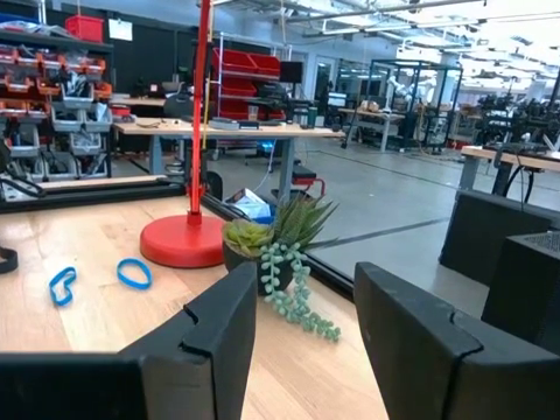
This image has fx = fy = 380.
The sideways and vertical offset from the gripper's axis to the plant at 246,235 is 3.6 cm left and 12.7 cm down.
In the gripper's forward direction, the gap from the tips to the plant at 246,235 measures 31.1 cm.
